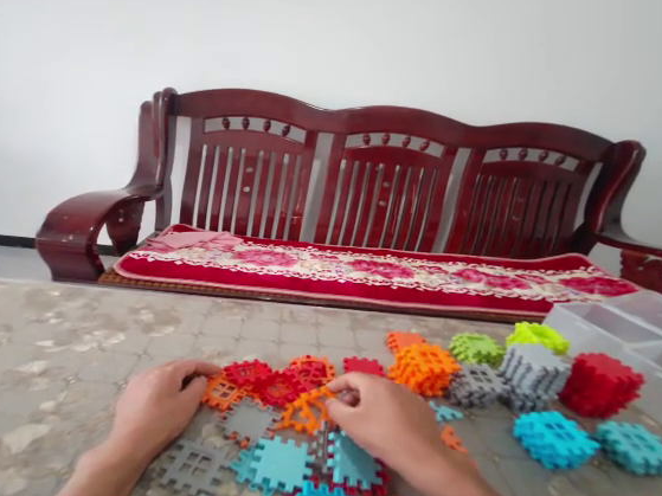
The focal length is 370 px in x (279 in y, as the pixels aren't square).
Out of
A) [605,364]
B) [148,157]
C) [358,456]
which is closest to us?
[358,456]

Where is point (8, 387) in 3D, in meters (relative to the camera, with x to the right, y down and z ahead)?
(-0.350, 0.202, 0.368)

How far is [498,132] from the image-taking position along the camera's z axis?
4.558ft

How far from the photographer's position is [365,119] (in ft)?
4.239

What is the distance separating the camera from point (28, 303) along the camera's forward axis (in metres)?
0.509

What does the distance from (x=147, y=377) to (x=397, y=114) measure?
1295mm

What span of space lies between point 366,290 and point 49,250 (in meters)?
0.760

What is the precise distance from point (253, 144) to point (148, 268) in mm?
701

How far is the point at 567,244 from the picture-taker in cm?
153.3

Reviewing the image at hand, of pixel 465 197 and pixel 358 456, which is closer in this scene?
pixel 358 456

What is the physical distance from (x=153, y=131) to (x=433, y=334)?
1161 mm

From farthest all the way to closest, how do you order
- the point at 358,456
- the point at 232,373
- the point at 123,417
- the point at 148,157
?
the point at 148,157 → the point at 232,373 → the point at 358,456 → the point at 123,417

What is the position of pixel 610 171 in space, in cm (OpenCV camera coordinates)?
(97.9, -36.0, 143.7)

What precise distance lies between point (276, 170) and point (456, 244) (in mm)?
768

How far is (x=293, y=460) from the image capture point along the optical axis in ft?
1.118

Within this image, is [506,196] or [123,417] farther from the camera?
[506,196]

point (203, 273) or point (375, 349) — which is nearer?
point (375, 349)

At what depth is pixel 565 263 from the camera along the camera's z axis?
1.503 meters

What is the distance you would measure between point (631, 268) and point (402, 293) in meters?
0.915

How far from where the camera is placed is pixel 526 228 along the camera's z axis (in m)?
1.509

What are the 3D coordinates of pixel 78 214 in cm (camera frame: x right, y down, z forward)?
(-58.7, -10.3, 80.5)

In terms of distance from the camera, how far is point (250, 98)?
1202 millimetres

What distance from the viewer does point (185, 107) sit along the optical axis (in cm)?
119.6
